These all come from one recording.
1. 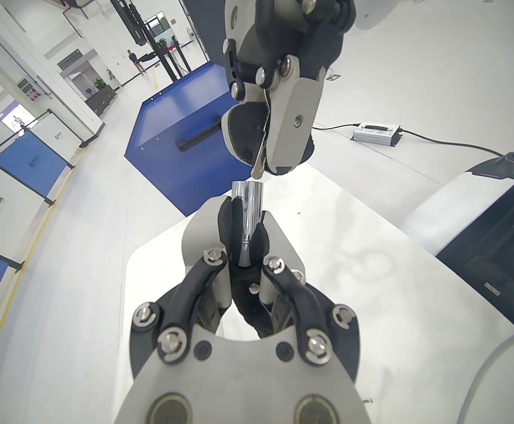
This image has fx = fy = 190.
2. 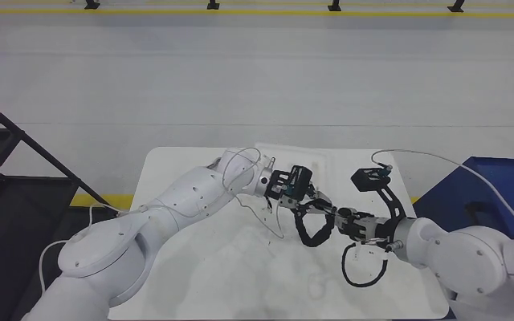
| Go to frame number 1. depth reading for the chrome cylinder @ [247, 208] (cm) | 10.9 |
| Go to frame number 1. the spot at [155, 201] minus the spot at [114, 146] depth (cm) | -188.7 |
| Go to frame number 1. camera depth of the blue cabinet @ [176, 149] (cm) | 51.6 |
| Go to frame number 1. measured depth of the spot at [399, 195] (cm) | 104.4 |
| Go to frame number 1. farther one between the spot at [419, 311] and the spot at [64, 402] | spot at [64, 402] |
